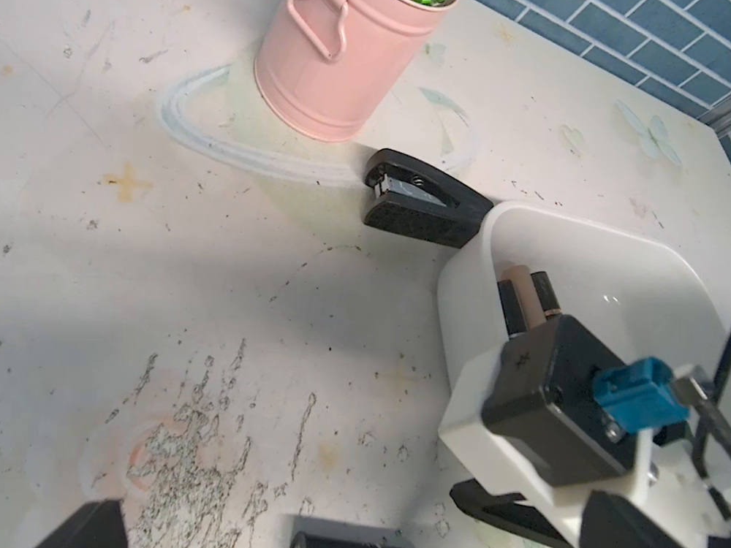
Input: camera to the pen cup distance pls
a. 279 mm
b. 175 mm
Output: a
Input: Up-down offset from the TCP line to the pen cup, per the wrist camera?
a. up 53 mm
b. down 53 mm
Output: a
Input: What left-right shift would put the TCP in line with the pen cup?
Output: left 3 mm
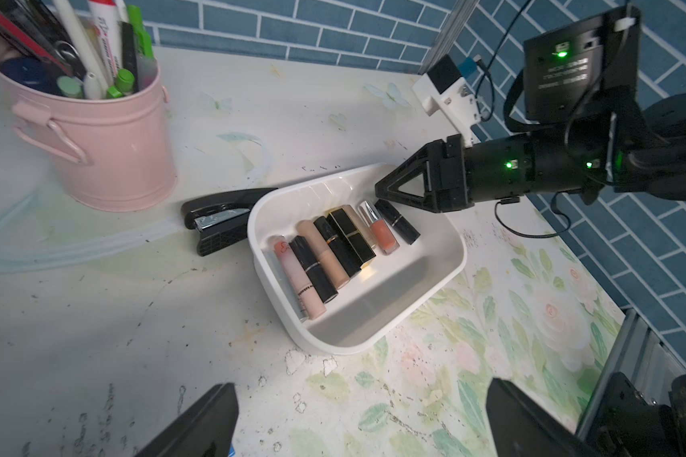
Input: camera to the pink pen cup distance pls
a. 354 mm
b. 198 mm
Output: b
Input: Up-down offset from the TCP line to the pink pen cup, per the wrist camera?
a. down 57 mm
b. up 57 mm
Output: b
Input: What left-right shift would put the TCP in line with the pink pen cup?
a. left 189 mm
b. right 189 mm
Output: a
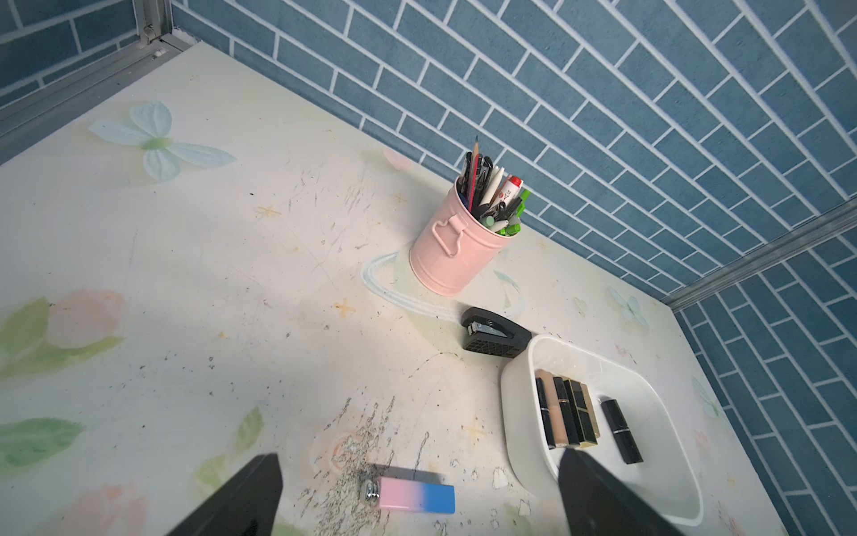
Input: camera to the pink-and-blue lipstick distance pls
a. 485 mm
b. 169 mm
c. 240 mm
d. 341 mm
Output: c
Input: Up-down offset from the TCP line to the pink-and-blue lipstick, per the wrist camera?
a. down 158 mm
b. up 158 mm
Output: a
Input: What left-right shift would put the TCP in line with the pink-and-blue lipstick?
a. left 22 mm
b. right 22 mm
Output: a
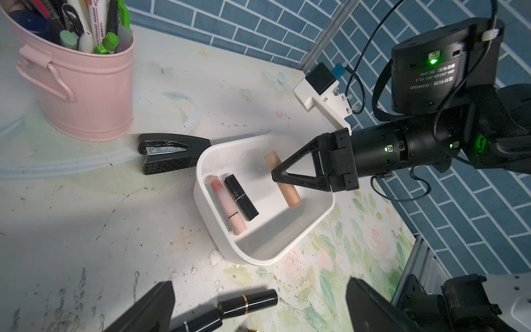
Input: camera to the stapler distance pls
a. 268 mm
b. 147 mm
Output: a
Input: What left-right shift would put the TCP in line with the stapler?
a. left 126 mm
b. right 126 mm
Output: a
